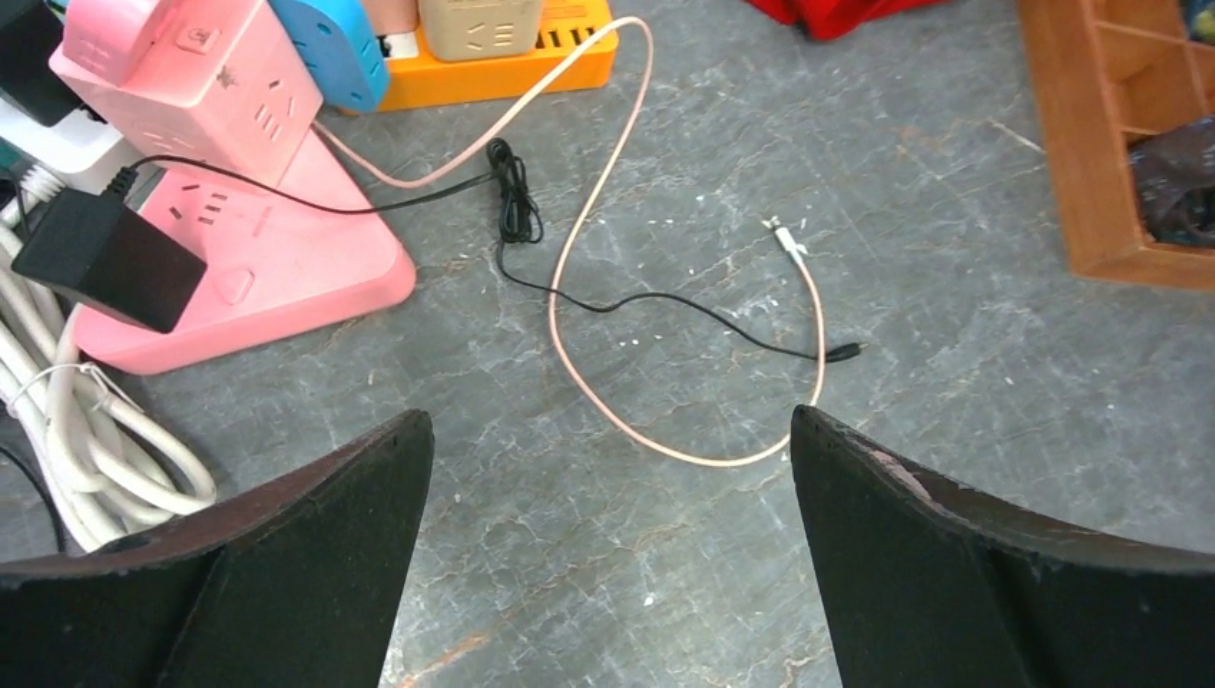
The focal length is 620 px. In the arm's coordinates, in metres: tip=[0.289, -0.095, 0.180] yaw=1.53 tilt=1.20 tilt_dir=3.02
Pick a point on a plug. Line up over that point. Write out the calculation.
Plug: at (99, 254)
Going straight down, the gripper lands at: (540, 484)
Gap right in the picture: about -0.163 m
Gap up in the picture: about 0.067 m
Picture right, in the arm's axes = (cos(yaw), sin(yaw)) = (cos(1.53), sin(1.53)) = (0.041, 0.999)
Picture up, in the arm's axes = (-sin(yaw), cos(yaw)) = (-0.999, 0.041)
Move = gap right * picture right + gap up * picture up = -0.163 * (0.041, 0.999) + 0.067 * (-0.999, 0.041) = (-0.074, -0.160) m
New position = tip + move = (0.289, -0.095) + (-0.074, -0.160) = (0.215, -0.255) m
Length of the move = sqrt((-0.074)^2 + (-0.160)^2) = 0.176 m
Lined up to begin with (within 0.02 m)? 0.176 >= 0.02, so no
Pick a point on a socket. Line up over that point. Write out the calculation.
Socket: at (310, 268)
Going straight down, the gripper lands at: (540, 484)
Gap right in the picture: about -0.107 m
Gap up in the picture: about 0.085 m
Picture right, in the arm's axes = (cos(yaw), sin(yaw)) = (cos(1.53), sin(1.53)) = (0.041, 0.999)
Picture up, in the arm's axes = (-sin(yaw), cos(yaw)) = (-0.999, 0.041)
Move = gap right * picture right + gap up * picture up = -0.107 * (0.041, 0.999) + 0.085 * (-0.999, 0.041) = (-0.089, -0.103) m
New position = tip + move = (0.289, -0.095) + (-0.089, -0.103) = (0.200, -0.198) m
Length of the move = sqrt((-0.089)^2 + (-0.103)^2) = 0.136 m
Lined up to begin with (within 0.02 m)? 0.136 >= 0.02, so no
